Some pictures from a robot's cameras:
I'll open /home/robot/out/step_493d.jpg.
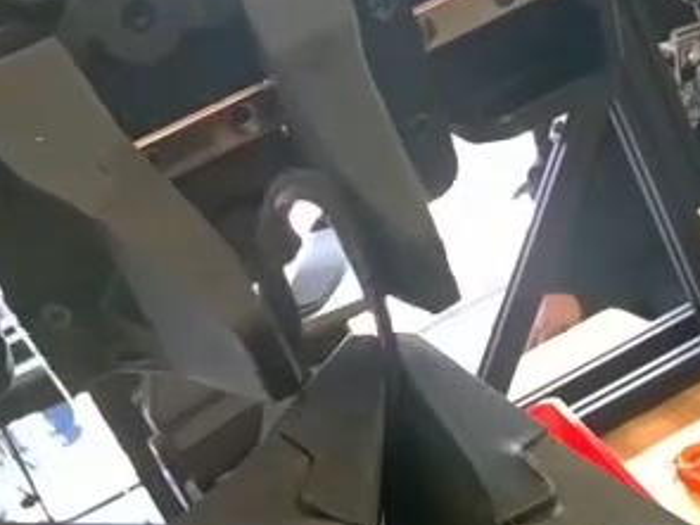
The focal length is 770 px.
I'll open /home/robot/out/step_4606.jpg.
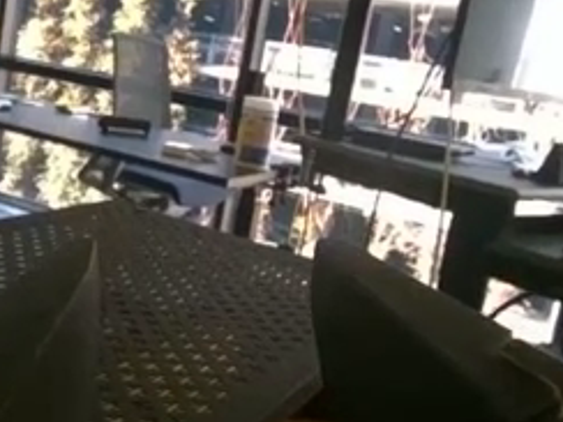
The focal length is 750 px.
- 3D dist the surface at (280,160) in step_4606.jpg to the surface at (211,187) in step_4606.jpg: 377 mm
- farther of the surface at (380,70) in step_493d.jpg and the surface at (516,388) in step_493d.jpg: The surface at (516,388) in step_493d.jpg
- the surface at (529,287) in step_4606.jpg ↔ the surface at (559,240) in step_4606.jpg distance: 98 mm
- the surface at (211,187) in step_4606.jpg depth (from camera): 2113 mm
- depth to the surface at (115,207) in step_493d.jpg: 107 mm
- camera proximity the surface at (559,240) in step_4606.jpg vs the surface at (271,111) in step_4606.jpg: The surface at (559,240) in step_4606.jpg
